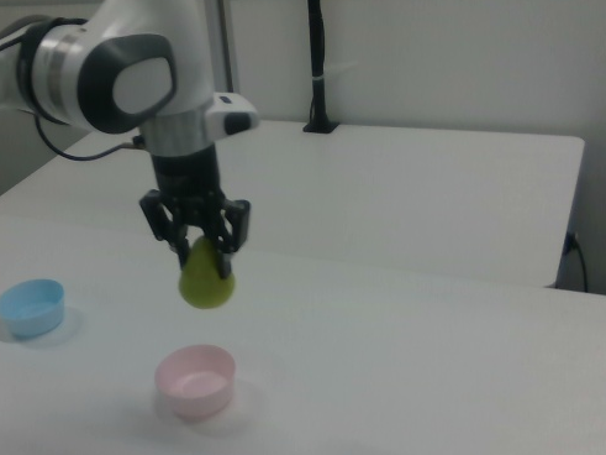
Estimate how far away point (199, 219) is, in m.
0.870
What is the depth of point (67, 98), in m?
0.700
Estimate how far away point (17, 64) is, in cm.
74.1
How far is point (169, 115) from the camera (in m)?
0.776
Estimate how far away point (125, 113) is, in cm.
70.6
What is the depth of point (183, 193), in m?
0.836
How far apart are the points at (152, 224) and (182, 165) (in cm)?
12.5
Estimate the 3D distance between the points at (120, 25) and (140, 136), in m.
0.144
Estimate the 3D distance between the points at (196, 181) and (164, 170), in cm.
3.7
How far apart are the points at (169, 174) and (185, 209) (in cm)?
6.5
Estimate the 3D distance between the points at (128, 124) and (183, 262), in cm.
25.2
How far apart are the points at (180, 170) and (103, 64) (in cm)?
17.0
